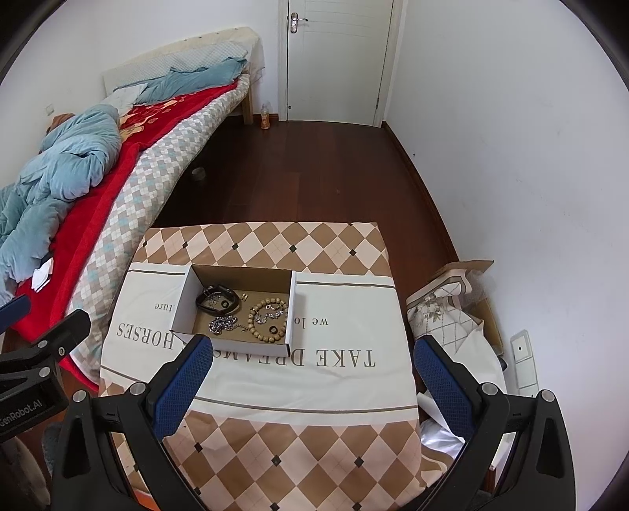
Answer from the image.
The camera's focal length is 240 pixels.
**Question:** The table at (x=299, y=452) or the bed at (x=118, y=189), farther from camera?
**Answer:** the bed

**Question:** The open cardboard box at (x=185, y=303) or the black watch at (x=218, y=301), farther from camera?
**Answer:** the black watch

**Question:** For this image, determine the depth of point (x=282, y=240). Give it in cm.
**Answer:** approximately 49.8 centimeters

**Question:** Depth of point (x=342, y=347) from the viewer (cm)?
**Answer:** approximately 37.7 centimeters

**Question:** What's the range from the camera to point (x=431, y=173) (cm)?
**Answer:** approximately 119.8 centimeters

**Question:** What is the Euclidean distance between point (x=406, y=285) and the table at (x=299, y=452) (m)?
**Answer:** approximately 0.857 meters

